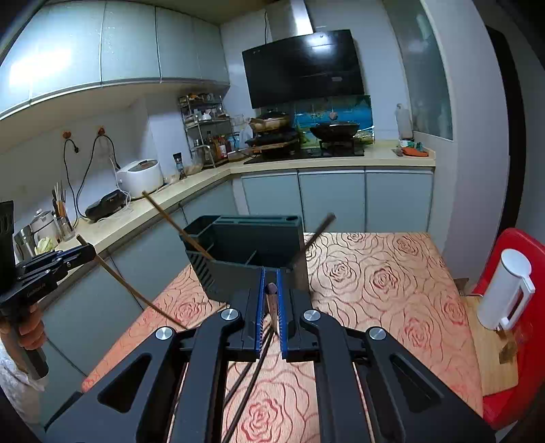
> Please report the distance between the lens and the surface at (x=192, y=94). (in meters)
1.263 meters.
> Out of the surface at (x=112, y=215) and the surface at (x=377, y=123), which one is the farther away?
The surface at (x=377, y=123).
> For this image, is the camera closer to the surface at (x=377, y=88) or not, when compared with the surface at (x=327, y=262)?
No.
> Tell me the distance from the viewpoint to the surface at (x=230, y=280). (in meters)
0.354 meters.
> distance the surface at (x=112, y=215) and the surface at (x=327, y=262)
(in meters)
1.054 meters.
